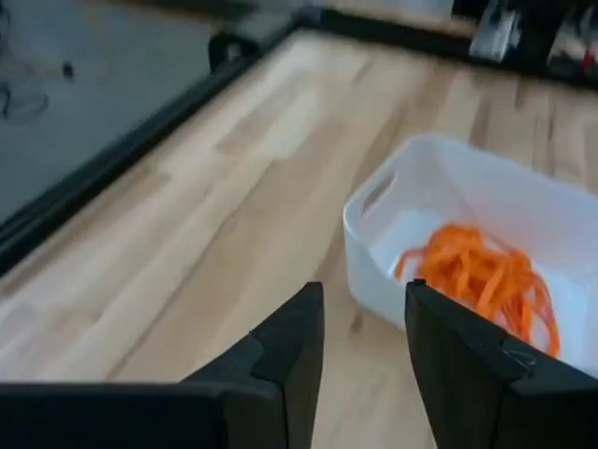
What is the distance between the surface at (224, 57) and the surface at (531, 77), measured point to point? Approx. 44.9 cm.
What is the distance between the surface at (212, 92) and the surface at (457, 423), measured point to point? Approx. 51.6 cm.
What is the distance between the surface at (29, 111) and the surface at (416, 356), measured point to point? Approx. 251.7 cm.
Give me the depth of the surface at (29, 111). Approx. 211.4 cm.
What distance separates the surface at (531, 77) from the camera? Approx. 56.6 cm.
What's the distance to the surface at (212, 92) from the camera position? Approx. 52.5 cm.
